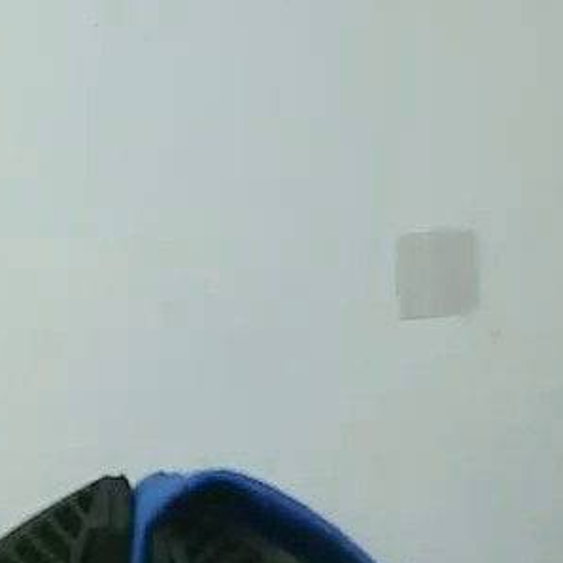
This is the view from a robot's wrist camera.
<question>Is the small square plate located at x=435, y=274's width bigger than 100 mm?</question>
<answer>No.</answer>
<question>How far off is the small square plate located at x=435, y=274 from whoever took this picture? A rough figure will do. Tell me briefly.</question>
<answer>The z-distance from the camera to the small square plate located at x=435, y=274 is 59 cm.</answer>
